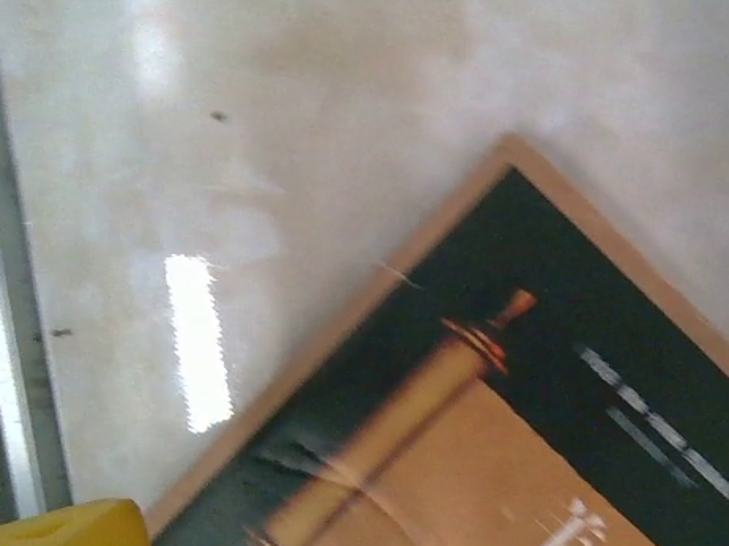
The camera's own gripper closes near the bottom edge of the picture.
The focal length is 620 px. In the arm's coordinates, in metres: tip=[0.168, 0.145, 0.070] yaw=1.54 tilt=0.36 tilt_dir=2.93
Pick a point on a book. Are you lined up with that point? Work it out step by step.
Book: at (510, 464)
Going straight down, the gripper lands at: (443, 441)
Offset right in the image ≈ 0.015 m
Offset up in the image ≈ -0.005 m
Image right, in the arm's axes = (cos(yaw), sin(yaw)) = (cos(1.54), sin(1.54)) = (0.031, 1.000)
Image up, in the arm's axes = (-sin(yaw), cos(yaw)) = (-1.000, 0.031)
Move = offset right × image right + offset up × image up = 0.015 × (0.031, 1.000) + (-0.005) × (-1.000, 0.031) = (0.005, 0.015) m
Goal = tip + move = (0.168, 0.145) + (0.005, 0.015) = (0.173, 0.160) m
Length of the move = √(0.005² + 0.015²) = 0.016 m
Lined up (within 0.02 m)? 0.016 < 0.02, so yes
